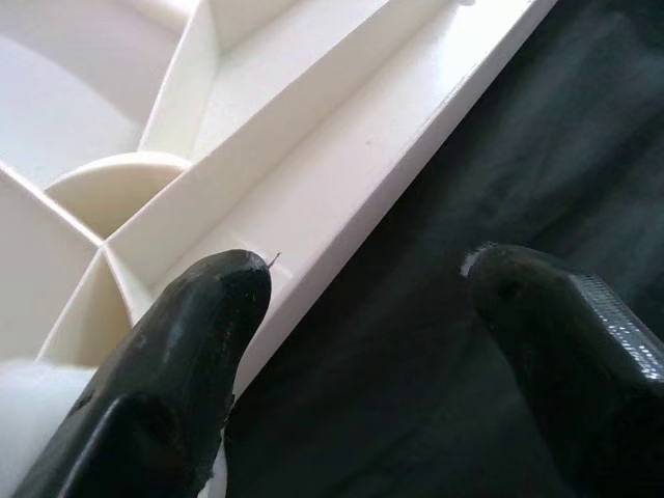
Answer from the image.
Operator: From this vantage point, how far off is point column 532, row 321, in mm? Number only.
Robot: 74
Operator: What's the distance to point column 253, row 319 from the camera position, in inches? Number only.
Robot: 3.5
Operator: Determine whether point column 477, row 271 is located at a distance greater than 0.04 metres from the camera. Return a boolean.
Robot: True
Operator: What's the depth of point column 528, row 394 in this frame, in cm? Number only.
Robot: 7.7
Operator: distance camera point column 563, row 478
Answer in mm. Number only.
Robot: 66
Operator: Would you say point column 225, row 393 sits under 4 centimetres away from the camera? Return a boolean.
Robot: False
